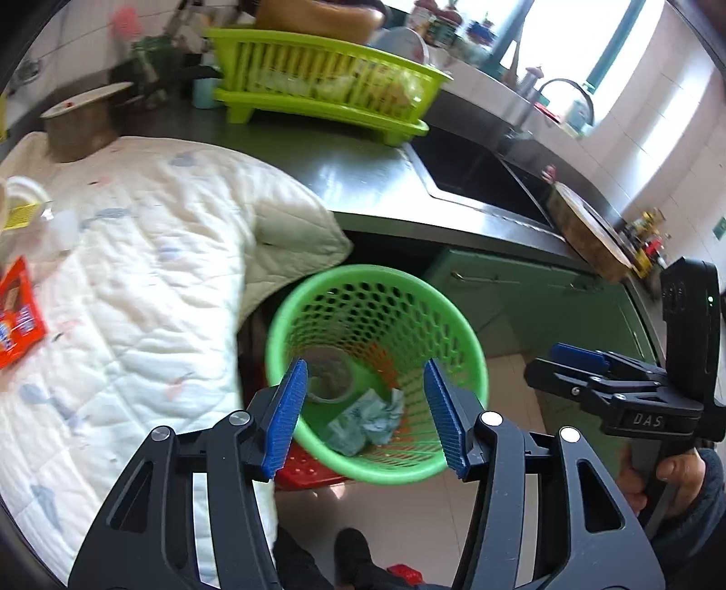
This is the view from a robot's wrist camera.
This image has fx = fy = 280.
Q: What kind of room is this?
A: A kitchen
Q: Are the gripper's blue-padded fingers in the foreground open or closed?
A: Open
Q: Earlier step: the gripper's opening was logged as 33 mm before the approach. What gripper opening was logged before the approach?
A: The gripper opening was logged as 33 mm.
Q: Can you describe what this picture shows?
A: A gripper with blue finger pads is held over a round green basket with some crumpled plastic inside, while a second gripper held by a person's hand appears at the right.
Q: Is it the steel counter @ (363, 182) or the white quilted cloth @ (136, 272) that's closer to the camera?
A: The white quilted cloth
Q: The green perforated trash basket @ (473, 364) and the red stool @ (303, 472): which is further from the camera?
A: The red stool
